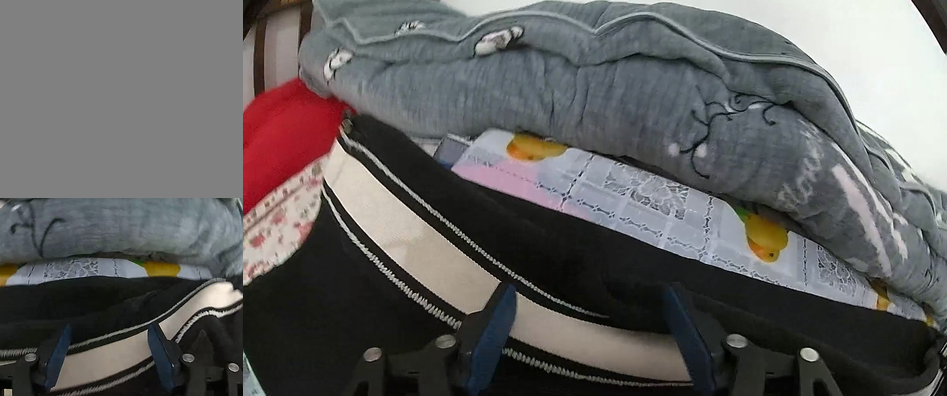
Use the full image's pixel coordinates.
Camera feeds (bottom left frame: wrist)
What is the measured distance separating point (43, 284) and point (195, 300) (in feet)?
0.550

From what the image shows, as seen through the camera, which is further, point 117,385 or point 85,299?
point 85,299

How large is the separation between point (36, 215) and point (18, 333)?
12.9 centimetres

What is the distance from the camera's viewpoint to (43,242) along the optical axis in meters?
0.165

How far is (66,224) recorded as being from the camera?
158 mm

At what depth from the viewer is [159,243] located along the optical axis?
0.189 m

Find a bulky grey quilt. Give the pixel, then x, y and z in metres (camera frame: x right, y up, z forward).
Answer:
[106,217], at (-0.015, 0.084, 0.160)

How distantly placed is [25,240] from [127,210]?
121 mm

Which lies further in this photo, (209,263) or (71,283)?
(209,263)

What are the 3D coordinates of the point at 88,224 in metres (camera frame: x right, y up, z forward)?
(-0.035, 0.078, 0.162)

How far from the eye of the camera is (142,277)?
20.3cm

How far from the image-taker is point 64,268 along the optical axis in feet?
0.696

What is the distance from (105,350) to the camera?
0.379 ft

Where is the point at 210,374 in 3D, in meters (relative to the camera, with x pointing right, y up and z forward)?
(0.047, -0.041, 0.070)

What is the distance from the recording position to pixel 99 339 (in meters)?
0.120

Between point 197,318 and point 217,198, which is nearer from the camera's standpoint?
point 197,318

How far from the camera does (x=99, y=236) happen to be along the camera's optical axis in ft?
0.573

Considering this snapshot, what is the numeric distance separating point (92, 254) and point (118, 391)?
6.93 inches
